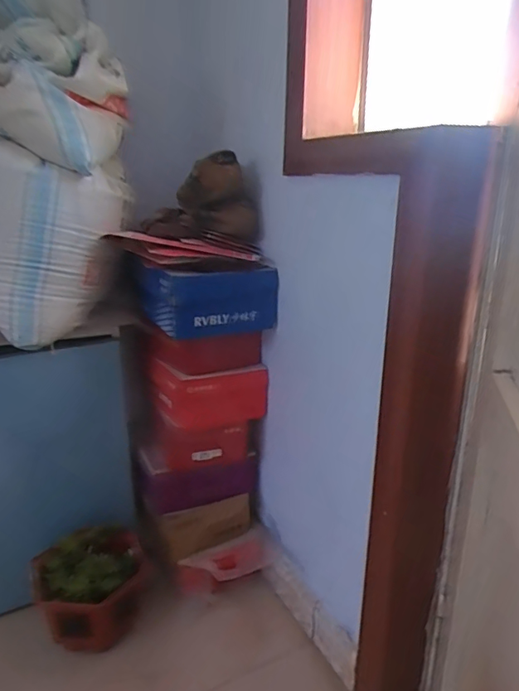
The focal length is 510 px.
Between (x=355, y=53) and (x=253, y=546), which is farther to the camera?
(x=253, y=546)

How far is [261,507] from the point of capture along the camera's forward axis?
1.156 metres

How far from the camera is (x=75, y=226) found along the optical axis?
92.0 centimetres

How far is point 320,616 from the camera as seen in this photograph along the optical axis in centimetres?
101.5

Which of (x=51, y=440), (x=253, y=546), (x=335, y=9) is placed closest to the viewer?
(x=335, y=9)

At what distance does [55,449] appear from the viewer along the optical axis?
1.337 metres

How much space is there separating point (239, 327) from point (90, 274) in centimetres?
30.7

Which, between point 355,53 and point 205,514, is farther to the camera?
point 205,514

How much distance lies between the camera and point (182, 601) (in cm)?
109.5

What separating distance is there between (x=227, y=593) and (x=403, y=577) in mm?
476

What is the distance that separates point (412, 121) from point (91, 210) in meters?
0.593

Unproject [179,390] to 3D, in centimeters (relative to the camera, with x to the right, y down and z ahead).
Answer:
(-15.9, 9.0, 101.3)

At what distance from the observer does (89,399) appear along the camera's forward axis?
49.58 inches

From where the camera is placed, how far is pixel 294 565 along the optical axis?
1.077 m

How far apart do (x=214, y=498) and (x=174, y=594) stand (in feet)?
0.705

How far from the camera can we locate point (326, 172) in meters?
0.908

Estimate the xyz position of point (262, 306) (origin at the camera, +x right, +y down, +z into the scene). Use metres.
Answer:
(0.006, -0.077, 1.015)

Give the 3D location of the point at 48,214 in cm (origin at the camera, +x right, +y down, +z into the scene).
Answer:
(-35.6, -22.2, 86.2)

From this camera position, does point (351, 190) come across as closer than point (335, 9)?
No

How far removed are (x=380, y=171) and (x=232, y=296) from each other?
35.2cm

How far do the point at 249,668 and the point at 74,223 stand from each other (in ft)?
2.885

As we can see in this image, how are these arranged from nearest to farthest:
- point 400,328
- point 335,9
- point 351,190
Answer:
point 400,328, point 335,9, point 351,190

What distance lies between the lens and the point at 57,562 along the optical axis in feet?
3.447
